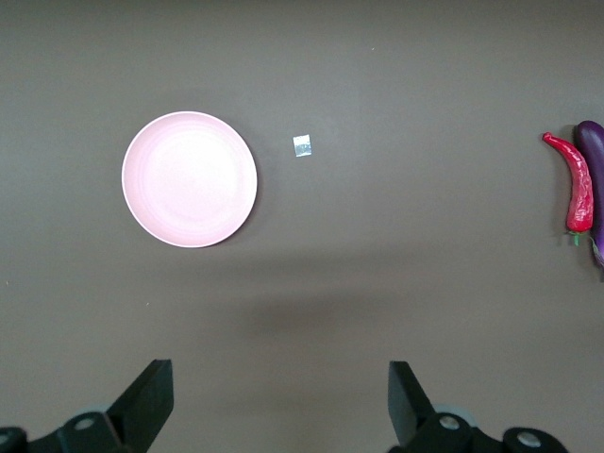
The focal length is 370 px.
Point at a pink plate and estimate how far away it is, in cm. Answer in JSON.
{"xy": [190, 179], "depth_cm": 55.3}
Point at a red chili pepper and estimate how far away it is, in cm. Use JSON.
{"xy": [579, 219], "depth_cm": 54.9}
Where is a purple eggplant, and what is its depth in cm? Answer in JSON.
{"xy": [588, 132], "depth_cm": 53.3}
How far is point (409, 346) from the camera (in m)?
0.590
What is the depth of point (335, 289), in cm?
57.8
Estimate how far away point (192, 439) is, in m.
0.607
